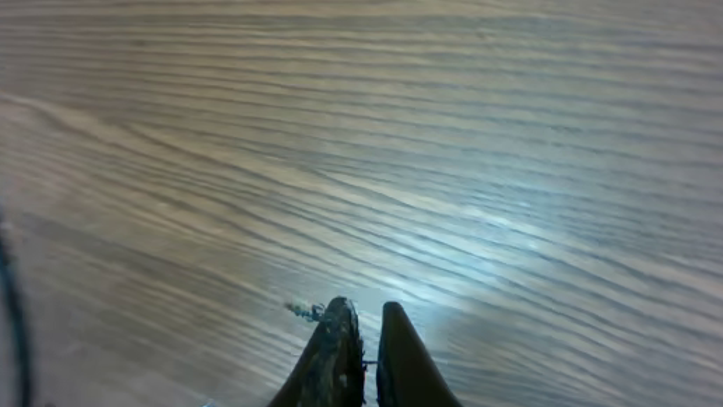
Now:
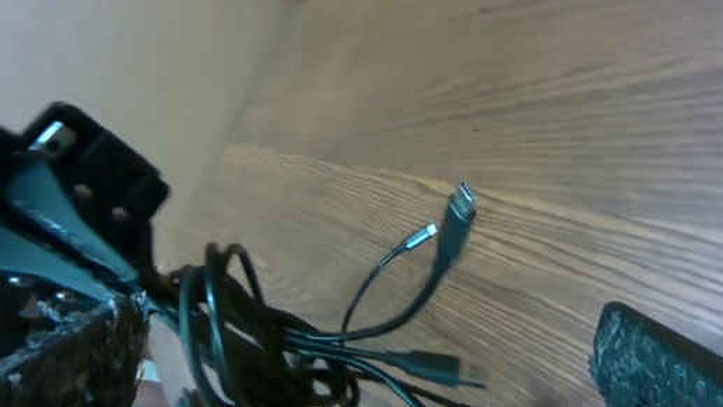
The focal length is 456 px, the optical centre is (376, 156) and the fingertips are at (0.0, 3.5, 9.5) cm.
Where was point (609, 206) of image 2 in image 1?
[306, 160]
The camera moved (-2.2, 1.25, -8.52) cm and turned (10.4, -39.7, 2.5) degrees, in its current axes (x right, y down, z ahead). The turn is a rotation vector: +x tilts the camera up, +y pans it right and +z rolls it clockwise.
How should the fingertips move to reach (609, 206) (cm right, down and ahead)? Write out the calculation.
Same point in image 1: (306, 160)
Lens distortion: small
With the camera's turn undone = (306, 160) rotated by (-10.4, 39.7, -2.5) degrees = (655, 250)
Disparity in x = 655 - 609 = 46 px
Pixels from centre = 655 - 376 = 279 px
Depth = (focal length · move right - pixels from centre · move ahead) / disparity = (456 · (-2.2) - 279 · (-8.52)) / 46 = (-1003.2 - (-2377.08)) / 46 = 1373.88 / 46 = 29.9 cm
Right of the camera = (x - centre x) · depth / focal length = (609 - 376) · 29.9 / 456 = 15.3 cm
Down from the camera = (y - centre y) · depth / focal length = (206 - 156) · 29.9 / 456 = 3.3 cm
From the fingertips = (right, down, depth) - fingertips = (15.3, 3.3, 29.9) - (0.0, 3.5, 9.5) = (15.3, -0.2, 20.4) cm
Between the fingers? no
